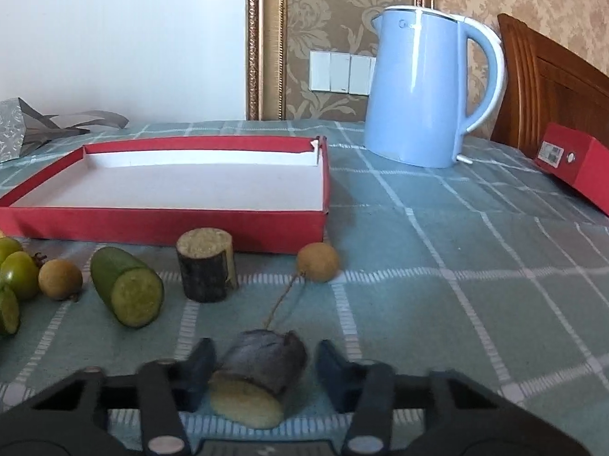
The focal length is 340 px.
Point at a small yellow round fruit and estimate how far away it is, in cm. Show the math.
Position in the image: (318, 261)
Opposite edges: (296, 262), (339, 262)
Apparent size = 339 − 296 = 43 px
Physical size ≈ 2.7 cm
Distance from the camera = focal length × physical size / apparent size = 340 × 2.7 / 43 = 21.3 cm
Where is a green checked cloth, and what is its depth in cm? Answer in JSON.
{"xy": [480, 269], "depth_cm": 23.4}
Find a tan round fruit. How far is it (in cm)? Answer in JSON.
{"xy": [59, 277], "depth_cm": 19.2}
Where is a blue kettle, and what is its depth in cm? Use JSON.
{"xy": [417, 121], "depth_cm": 40.5}
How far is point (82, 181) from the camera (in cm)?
36.8
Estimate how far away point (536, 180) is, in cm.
43.3
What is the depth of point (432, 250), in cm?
25.3
